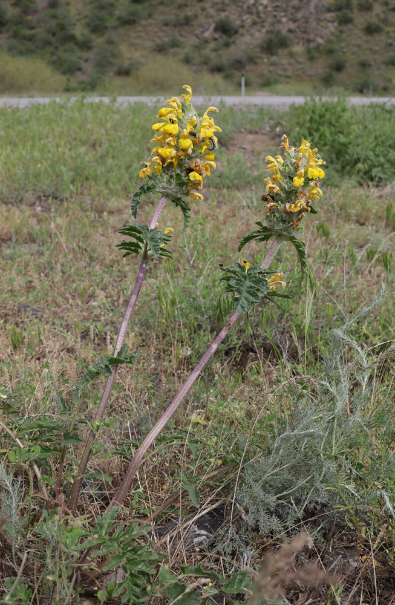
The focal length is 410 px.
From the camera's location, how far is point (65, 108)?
7469 mm

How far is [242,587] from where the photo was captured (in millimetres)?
1148

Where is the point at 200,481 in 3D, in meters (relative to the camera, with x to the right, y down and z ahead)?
(0.01, 0.68, 1.54)

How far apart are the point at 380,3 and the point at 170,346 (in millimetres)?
36030

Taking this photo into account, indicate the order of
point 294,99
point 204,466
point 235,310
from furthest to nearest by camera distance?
point 294,99 → point 204,466 → point 235,310

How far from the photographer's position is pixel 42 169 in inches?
194

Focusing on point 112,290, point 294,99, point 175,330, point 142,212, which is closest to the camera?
point 175,330

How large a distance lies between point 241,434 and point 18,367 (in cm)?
131

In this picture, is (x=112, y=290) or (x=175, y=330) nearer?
(x=175, y=330)

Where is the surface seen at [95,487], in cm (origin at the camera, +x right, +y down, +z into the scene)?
(-43, 77, 171)

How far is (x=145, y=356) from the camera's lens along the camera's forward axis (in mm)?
2580

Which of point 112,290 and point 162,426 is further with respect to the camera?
point 112,290

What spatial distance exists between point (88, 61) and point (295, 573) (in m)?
30.1

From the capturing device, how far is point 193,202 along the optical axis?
4699mm

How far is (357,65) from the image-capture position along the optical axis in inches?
1028

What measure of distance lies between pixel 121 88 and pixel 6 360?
1693 centimetres

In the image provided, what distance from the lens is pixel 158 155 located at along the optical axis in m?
1.54

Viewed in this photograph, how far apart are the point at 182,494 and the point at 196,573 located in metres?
0.54

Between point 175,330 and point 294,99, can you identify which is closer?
point 175,330

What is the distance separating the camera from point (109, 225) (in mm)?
4230

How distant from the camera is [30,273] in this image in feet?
11.3

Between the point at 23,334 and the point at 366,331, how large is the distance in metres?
2.22

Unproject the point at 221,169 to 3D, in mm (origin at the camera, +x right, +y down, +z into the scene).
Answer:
(328, -1798, 5535)
